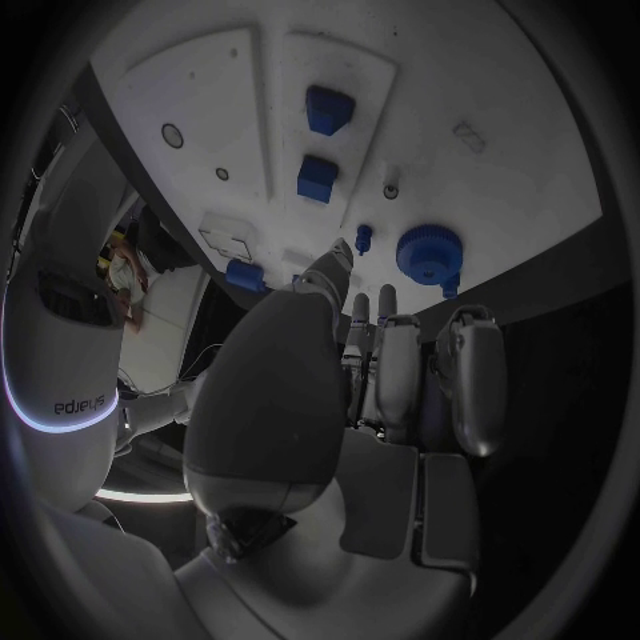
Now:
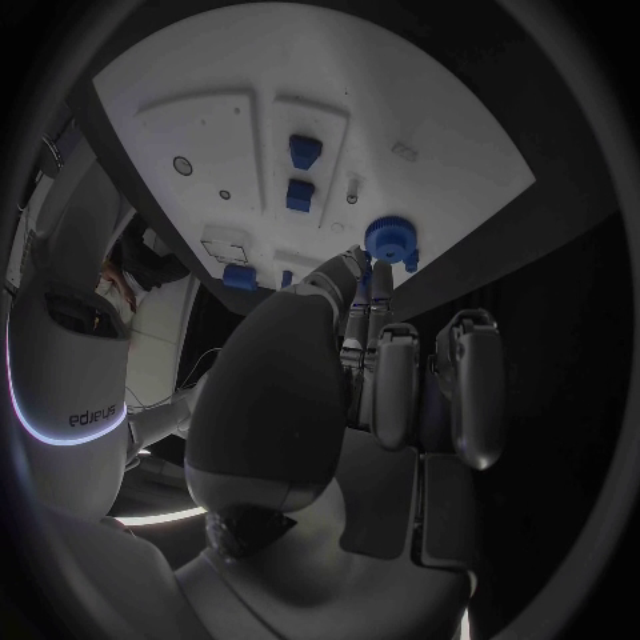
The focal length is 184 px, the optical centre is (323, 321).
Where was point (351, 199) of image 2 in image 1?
[389, 192]
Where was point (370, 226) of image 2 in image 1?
[407, 233]
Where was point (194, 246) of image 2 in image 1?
[195, 234]
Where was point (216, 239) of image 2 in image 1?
[215, 229]
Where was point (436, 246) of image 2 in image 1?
[481, 270]
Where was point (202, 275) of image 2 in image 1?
[206, 267]
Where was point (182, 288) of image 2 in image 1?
[194, 274]
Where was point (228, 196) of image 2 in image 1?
[226, 176]
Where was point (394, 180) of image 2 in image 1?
[448, 176]
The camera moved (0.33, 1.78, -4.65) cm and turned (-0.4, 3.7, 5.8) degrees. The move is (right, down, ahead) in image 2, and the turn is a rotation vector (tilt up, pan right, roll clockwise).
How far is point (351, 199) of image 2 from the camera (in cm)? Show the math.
Same point in image 1: (389, 192)
Lens distortion: too large to triangulate
Depth by eye ≈ 14.6 cm
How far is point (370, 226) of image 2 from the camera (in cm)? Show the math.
Same point in image 1: (407, 233)
Lens distortion: too large to triangulate
Depth by eye ≈ 19.1 cm
